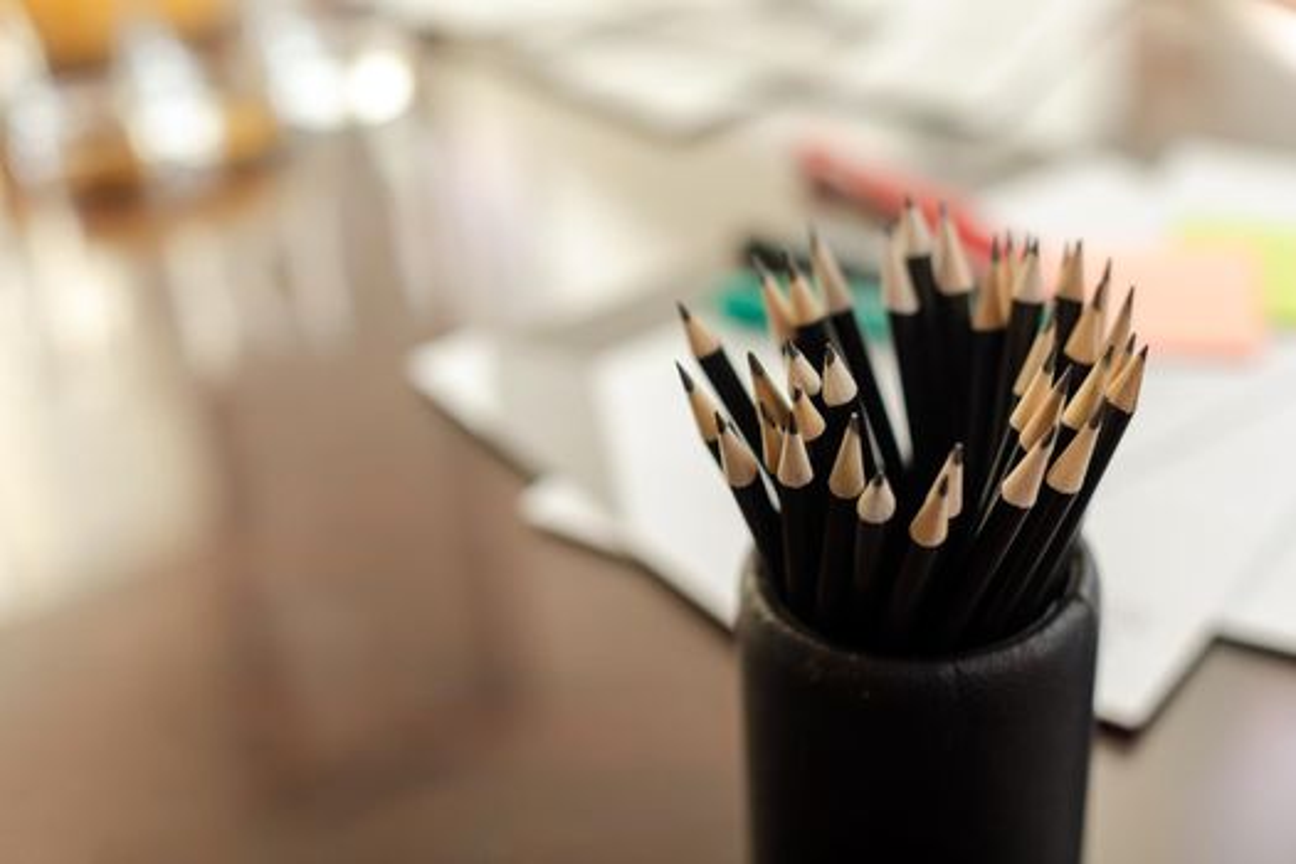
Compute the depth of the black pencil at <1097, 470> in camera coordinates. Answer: From where the picture was taken, the black pencil at <1097, 470> is about 58.5 cm away.
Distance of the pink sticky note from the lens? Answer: From where the picture was taken, the pink sticky note is about 90.5 cm away.
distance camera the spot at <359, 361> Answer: The range from the camera to the spot at <359, 361> is 95.2 cm.
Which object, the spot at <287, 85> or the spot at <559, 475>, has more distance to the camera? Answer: Between the spot at <559, 475> and the spot at <287, 85>, the one that lies farther from the camera is the spot at <287, 85>.
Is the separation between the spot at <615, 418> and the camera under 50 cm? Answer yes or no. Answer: No
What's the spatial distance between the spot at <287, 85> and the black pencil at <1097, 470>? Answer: The 3D distance between the spot at <287, 85> and the black pencil at <1097, 470> comes to 71.5 cm.
